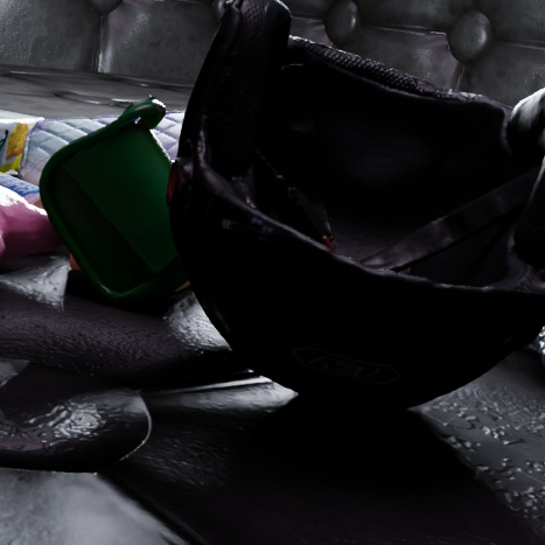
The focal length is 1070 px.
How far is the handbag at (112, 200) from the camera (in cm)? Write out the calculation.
Edge pixels: (132, 103), (157, 299)
Actual size ≈ 14.6 cm
Apparent size = sqrt((157 - 132)^2 + (299 - 103)^2) = 198 px
Distance = focal length * actual size / apparent size = 1070 * 14.6 / 198 = 78.9 cm
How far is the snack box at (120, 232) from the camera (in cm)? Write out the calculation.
Edge pixels: (121, 144), (121, 302)
Actual size ≈ 12.8 cm
Apparent size = 302 - 144 = 158 px
Distance = focal length * actual size / apparent size = 1070 * 12.8 / 158 = 86.7 cm
